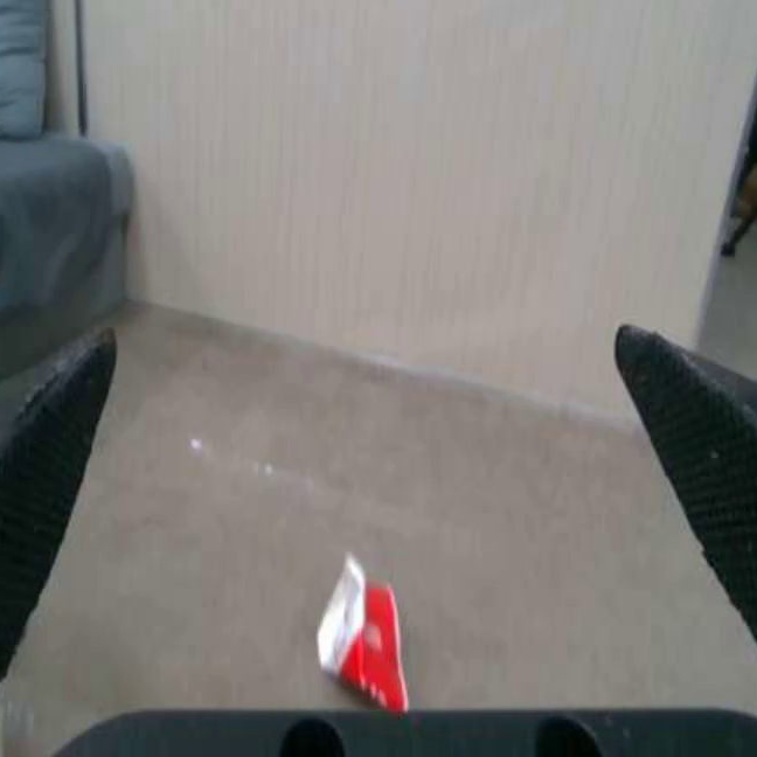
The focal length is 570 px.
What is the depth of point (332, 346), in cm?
132.8
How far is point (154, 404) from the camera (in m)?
1.040
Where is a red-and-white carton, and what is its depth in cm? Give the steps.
Pixel: (363, 639)
Edges: (315, 640), (399, 631)
Apparent size = sqrt((399 - 315)**2 + (640 - 631)**2) = 84 px
True size ~ 9.6 cm
Depth = focal length * true size / apparent size = 570 * 9.6 / 84 = 65.1 cm
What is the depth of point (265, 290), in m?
1.335
